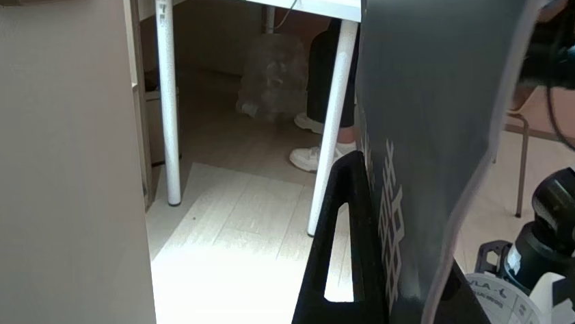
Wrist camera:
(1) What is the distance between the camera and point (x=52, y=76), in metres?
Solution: It's roughly 0.338 metres from the lens.
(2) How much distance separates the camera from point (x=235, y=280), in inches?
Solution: It's about 49.3 inches away.
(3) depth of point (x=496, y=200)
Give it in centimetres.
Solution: I'd estimate 167.8 centimetres.
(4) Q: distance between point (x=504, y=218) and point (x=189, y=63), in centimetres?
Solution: My estimate is 169.1 centimetres.
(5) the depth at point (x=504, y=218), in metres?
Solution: The camera is 1.594 metres from point (x=504, y=218).
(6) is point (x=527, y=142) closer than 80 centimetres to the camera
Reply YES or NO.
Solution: NO
